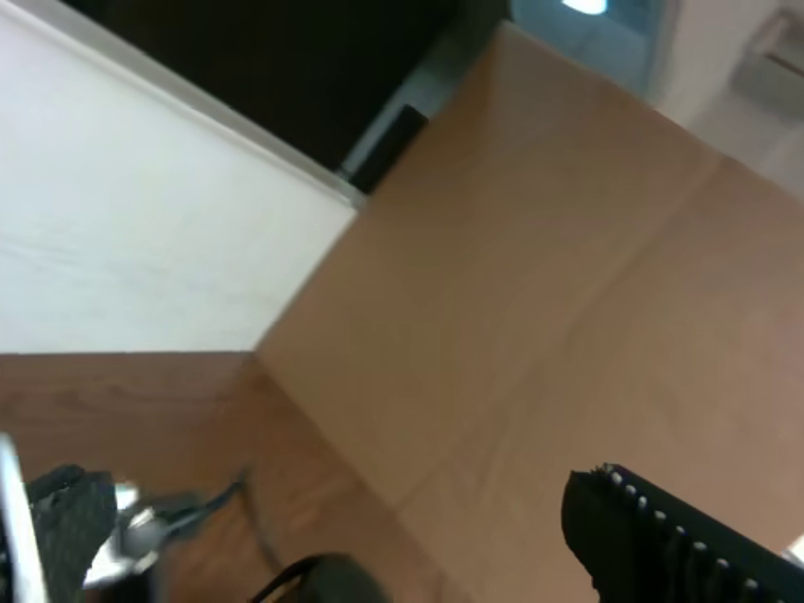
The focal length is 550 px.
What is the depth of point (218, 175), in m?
0.696
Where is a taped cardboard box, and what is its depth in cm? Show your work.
Position in the image: (583, 304)
Edge pixels: (444, 569), (746, 172)
Size in the image = √((746 - 444)² + (569 - 172)²) = 499 px
Actual size ≈ 76.6 cm
Depth = focal length · actual size / size in the image = 550 · 76.6 / 499 = 84.4 cm
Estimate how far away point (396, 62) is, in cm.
94.1
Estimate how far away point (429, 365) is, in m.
0.948
